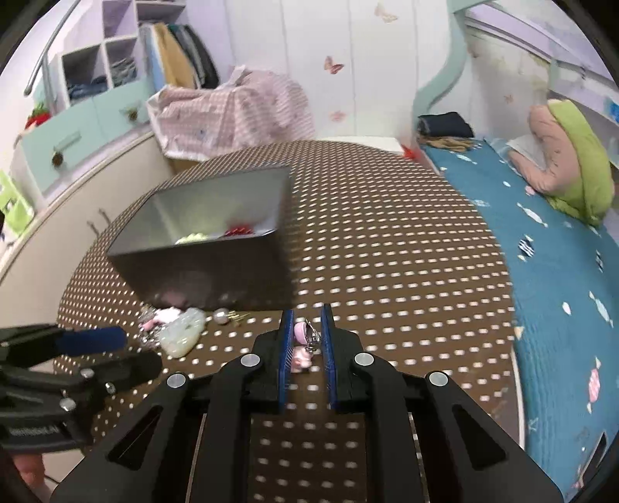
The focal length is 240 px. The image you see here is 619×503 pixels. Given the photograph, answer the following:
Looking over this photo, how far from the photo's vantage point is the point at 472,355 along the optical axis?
11.9 cm

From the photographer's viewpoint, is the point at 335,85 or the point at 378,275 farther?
the point at 335,85

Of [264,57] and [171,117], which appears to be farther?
[264,57]

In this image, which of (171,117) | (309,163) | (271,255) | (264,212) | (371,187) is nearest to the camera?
(271,255)

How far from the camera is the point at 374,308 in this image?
160 millimetres

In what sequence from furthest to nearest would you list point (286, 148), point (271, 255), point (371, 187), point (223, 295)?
point (286, 148)
point (371, 187)
point (223, 295)
point (271, 255)

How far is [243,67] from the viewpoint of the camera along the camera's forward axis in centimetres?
106.7

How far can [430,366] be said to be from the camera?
0.122 metres

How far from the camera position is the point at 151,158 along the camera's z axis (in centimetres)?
83.9

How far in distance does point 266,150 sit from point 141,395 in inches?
17.23

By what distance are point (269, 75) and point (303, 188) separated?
1178 millimetres

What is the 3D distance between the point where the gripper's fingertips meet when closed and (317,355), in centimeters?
2.9

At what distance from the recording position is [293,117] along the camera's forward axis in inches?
43.74

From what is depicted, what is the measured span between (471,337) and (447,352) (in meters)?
0.023

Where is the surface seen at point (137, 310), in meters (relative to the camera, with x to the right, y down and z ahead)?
(-0.159, 0.050, 0.182)

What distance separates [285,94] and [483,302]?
4.154ft

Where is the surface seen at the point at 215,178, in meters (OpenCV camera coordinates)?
(-0.083, -0.073, 0.201)

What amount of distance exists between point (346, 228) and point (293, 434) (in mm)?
181

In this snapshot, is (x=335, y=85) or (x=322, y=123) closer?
(x=335, y=85)

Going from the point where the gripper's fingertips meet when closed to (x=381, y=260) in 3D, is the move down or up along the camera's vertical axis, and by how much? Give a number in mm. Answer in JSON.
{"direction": "up", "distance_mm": 34}

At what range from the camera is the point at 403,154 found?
116.4cm

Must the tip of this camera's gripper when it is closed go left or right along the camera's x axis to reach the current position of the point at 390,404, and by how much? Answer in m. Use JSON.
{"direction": "right", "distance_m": 0.023}

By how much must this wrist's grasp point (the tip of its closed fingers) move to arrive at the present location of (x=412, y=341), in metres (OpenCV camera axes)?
(0.069, 0.018, 0.008)

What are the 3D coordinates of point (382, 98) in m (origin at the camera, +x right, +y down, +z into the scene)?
(0.487, -1.005, 1.215)

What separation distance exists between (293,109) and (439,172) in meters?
0.814

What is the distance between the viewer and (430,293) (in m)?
0.161

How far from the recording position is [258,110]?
835 millimetres
